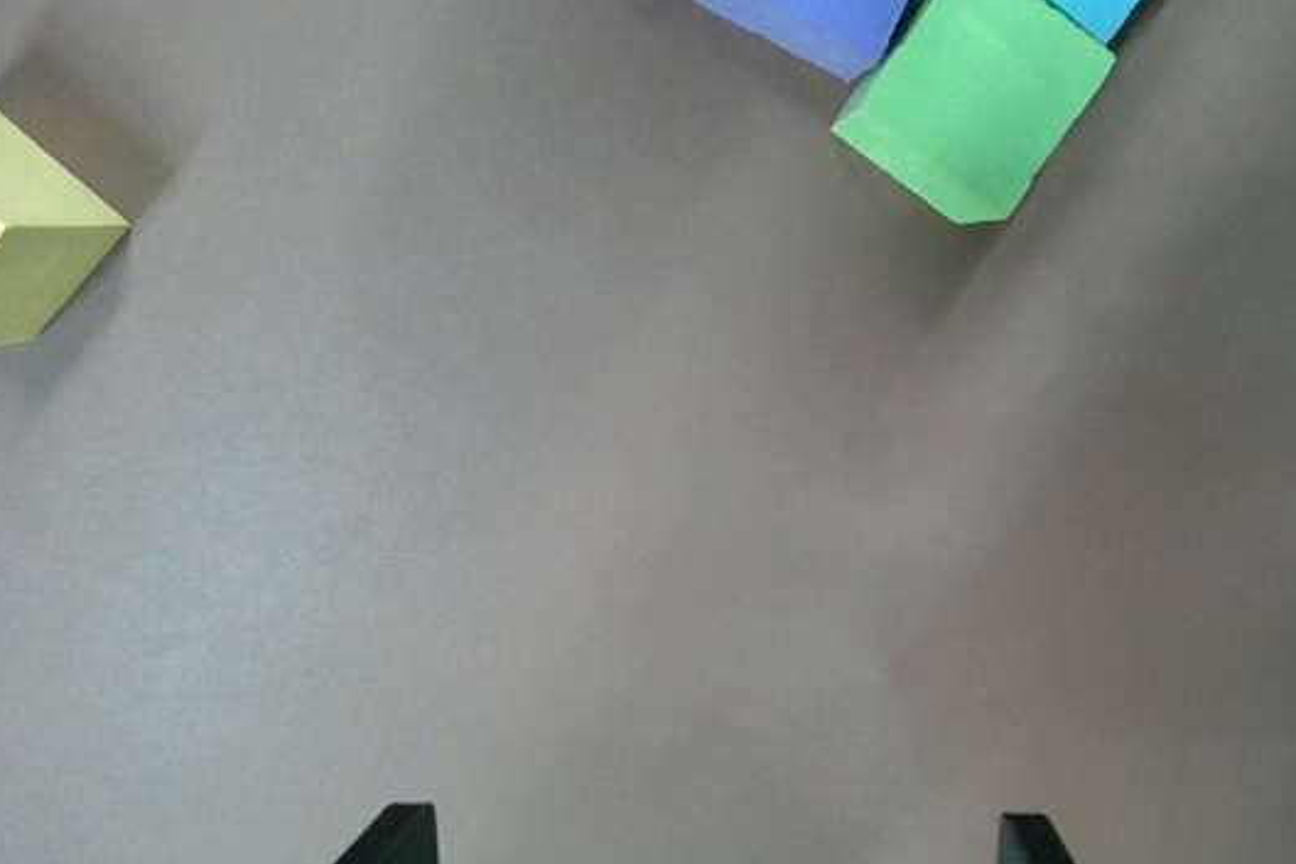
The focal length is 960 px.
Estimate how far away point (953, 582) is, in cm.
41.0
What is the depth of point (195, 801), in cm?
41.7
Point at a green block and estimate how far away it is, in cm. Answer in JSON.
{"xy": [992, 74], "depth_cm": 29.5}
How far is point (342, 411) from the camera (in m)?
0.371
